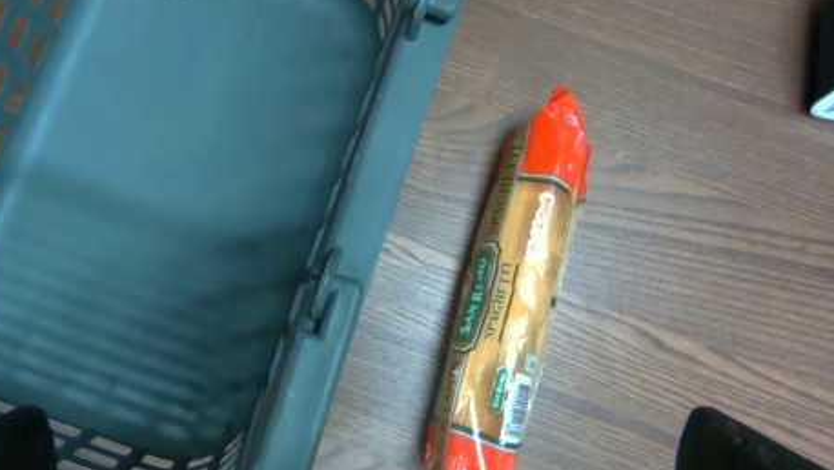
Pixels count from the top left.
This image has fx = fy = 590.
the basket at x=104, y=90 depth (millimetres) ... 440
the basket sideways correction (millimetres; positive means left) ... 189
